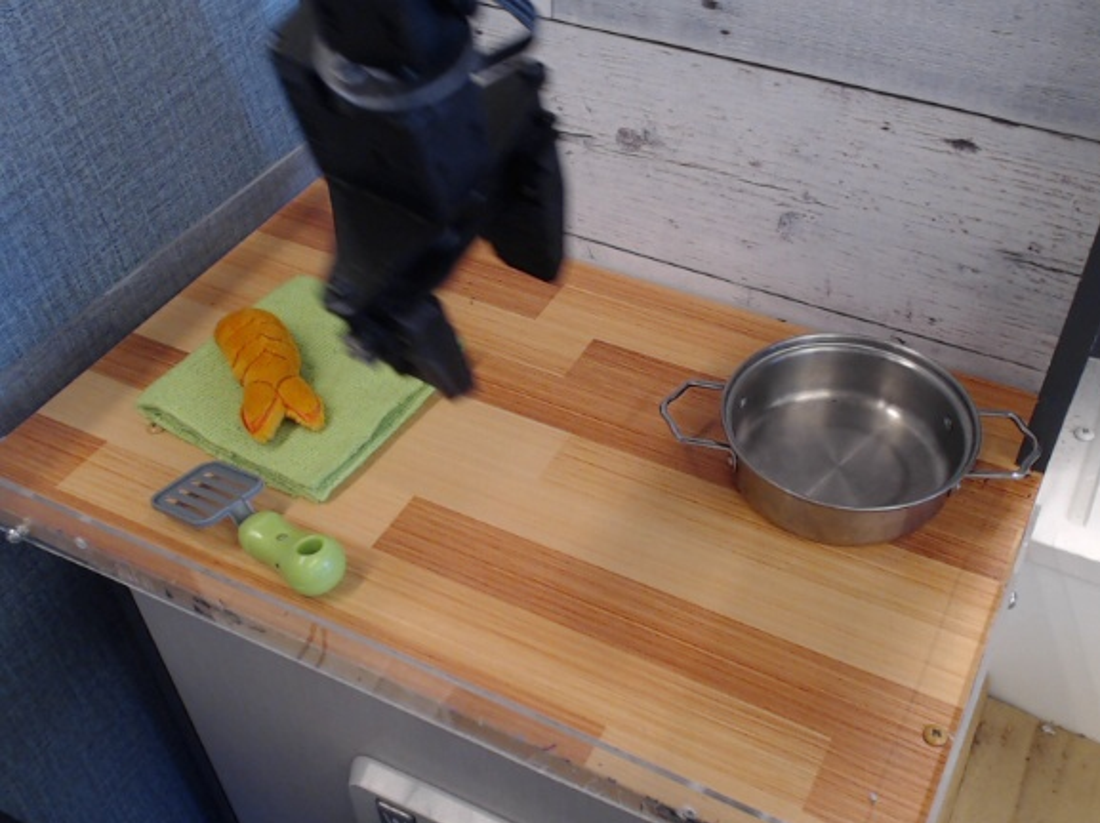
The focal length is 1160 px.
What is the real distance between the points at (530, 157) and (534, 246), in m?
0.04
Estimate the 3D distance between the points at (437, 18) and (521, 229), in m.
0.10
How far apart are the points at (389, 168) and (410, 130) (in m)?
0.02
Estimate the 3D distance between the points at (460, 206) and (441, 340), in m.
0.04
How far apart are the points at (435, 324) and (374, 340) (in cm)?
1.8
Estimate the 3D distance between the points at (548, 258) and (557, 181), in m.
0.03
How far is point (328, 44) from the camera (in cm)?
28.3
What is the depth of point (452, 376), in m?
0.35
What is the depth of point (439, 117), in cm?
29.9
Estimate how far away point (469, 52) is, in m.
0.29
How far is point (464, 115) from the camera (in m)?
0.31
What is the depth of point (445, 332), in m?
0.34
